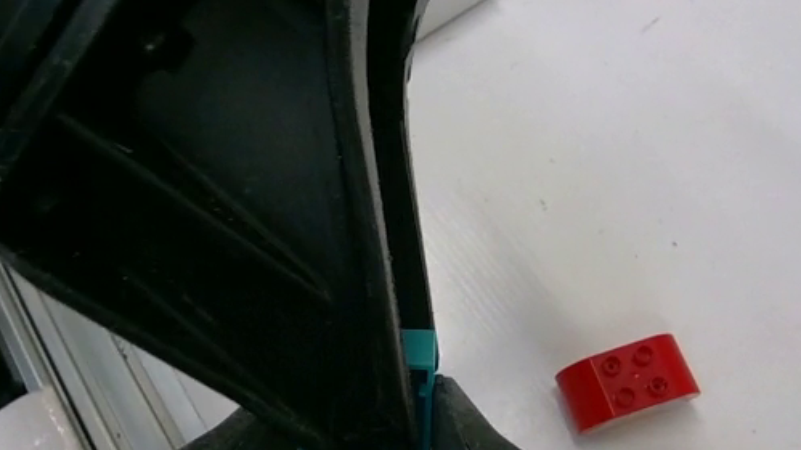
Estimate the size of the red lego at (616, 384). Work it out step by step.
Physical size ≈ 5.9 cm
Endpoints: (566, 401), (684, 362)
Size in pixels = √((684 - 566)² + (401 - 362)²) = 124 px
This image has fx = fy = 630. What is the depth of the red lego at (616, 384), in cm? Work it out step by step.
Depth = focal length × physical size / size in pixels = 630 × 5.9 / 124 = 30.0 cm
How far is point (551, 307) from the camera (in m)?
0.36
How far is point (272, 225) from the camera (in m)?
0.10
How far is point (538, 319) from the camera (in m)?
0.35
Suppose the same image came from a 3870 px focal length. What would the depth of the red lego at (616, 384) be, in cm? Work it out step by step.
Depth = focal length × physical size / size in pixels = 3870 × 5.9 / 124 = 184.1 cm
